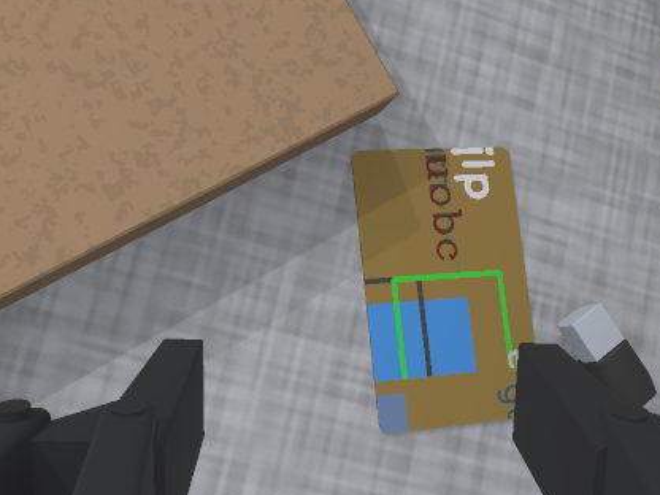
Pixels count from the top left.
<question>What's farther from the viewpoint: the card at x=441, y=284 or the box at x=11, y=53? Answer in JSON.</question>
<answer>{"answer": "card"}</answer>
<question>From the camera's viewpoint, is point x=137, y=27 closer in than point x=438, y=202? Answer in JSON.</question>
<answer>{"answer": true}</answer>
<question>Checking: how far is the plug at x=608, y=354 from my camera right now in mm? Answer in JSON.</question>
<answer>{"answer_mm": 258}</answer>
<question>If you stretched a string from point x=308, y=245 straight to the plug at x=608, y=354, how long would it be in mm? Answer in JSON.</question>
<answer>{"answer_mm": 96}</answer>
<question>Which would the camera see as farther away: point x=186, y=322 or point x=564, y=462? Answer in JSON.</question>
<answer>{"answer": "point x=186, y=322"}</answer>
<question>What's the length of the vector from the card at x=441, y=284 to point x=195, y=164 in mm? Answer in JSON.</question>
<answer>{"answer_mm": 86}</answer>
